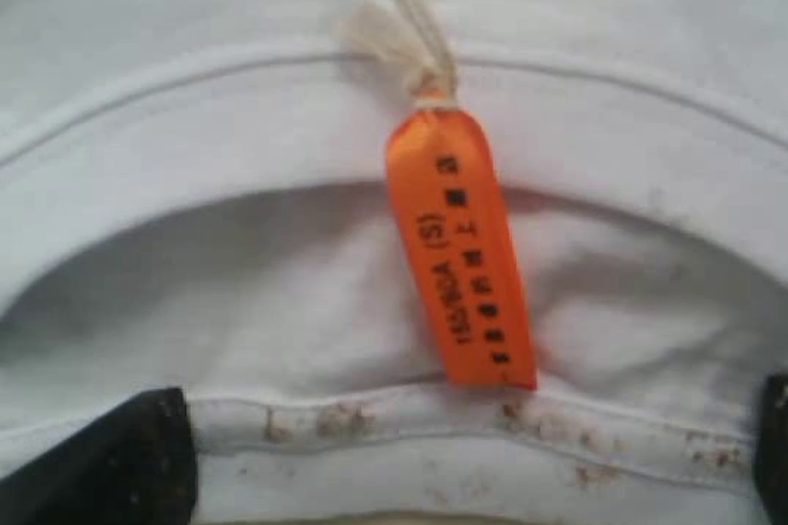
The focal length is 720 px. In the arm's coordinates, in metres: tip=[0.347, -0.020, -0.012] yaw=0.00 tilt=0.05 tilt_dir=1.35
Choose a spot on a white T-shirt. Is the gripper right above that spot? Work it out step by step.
White T-shirt: pixel (702, 100)
Where the gripper would land: (476, 427)
Gap right in the picture ≈ 0.031 m
Gap up in the picture ≈ 0.056 m
Picture right, in the arm's axes = (cos(yaw), sin(yaw)) = (cos(0.00), sin(0.00)) = (1.000, 0.000)
Picture up, in the arm's axes = (-sin(yaw), cos(yaw)) = (0.000, 1.000)
Move = gap right × picture right + gap up × picture up = 0.031 × (1.000, 0.000) + 0.056 × (0.000, 1.000) = (0.031, 0.056) m
Target = tip + move = (0.347, -0.020) + (0.031, 0.056) = (0.378, 0.036) m
Length of the move = √(0.031² + 0.056²) = 0.064 m
Lined up (within 0.02 m)? 0.064 ≥ 0.02, so no
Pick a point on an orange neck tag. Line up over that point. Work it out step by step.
Orange neck tag: pixel (448, 203)
Where the gripper would land: (476, 427)
Gap right in the picture ≈ -0.005 m
Gap up in the picture ≈ 0.043 m
Picture right, in the arm's axes = (cos(yaw), sin(yaw)) = (cos(0.00), sin(0.00)) = (1.000, 0.000)
Picture up, in the arm's axes = (-sin(yaw), cos(yaw)) = (0.000, 1.000)
Move = gap right × picture right + gap up × picture up = -0.005 × (1.000, 0.000) + 0.043 × (0.000, 1.000) = (-0.005, 0.043) m
Target = tip + move = (0.347, -0.020) + (-0.005, 0.043) = (0.342, 0.023) m
Length of the move = √((-0.005)² + 0.043²) = 0.043 m
Lined up to begin with (within 0.02 m)? 0.043 ≥ 0.02, so no
